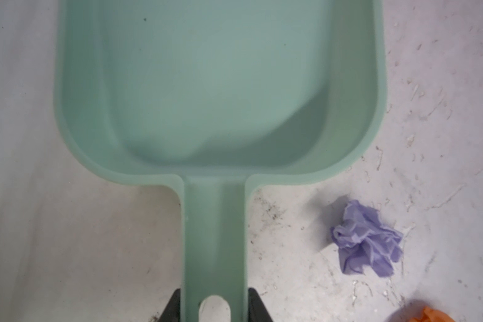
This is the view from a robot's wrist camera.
Input: Give the straight-line distance between the mint-green plastic dustpan @ x=214, y=96 and the tool tip.
Output: ~9.8 centimetres
